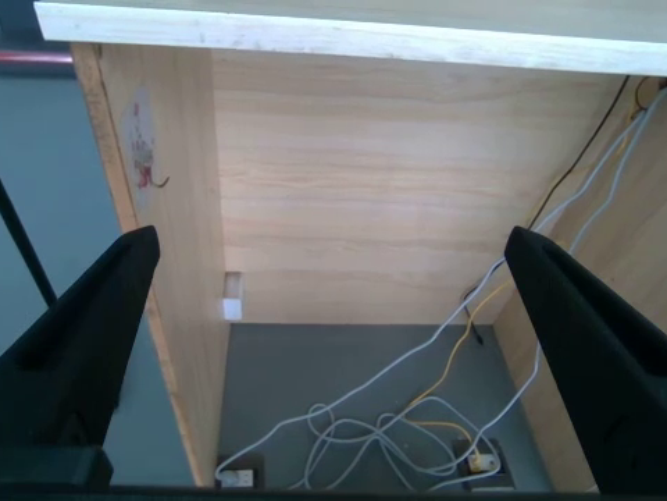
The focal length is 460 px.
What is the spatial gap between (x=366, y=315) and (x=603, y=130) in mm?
657

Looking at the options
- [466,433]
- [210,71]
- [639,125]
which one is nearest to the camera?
[210,71]

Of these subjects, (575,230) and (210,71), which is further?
(575,230)

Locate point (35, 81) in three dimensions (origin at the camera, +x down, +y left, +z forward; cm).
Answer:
(-69.6, 122.8, 190.8)

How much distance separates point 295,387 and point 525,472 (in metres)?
0.550

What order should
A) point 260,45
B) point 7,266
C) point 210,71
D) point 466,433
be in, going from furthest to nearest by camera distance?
point 7,266 > point 466,433 > point 210,71 > point 260,45

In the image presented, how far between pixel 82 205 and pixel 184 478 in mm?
970

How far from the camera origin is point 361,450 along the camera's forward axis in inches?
41.86

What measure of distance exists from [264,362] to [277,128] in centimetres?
59.2

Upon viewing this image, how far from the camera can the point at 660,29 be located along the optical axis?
0.291m

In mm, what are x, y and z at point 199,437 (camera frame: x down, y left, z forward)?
(295, 211, 729)

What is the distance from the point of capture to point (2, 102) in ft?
5.927

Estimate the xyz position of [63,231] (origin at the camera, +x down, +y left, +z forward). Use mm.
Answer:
(-57, 853, 1453)

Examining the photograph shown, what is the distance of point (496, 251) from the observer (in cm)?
113.1

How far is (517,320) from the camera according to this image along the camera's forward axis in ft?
4.006

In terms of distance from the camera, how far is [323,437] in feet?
3.497

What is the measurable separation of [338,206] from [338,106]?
0.731 feet

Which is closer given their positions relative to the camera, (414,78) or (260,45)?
(260,45)

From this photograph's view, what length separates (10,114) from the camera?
69.63 inches

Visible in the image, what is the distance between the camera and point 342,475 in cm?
102.6

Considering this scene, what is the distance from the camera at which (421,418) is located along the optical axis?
3.714 feet

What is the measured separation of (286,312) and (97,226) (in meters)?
0.719
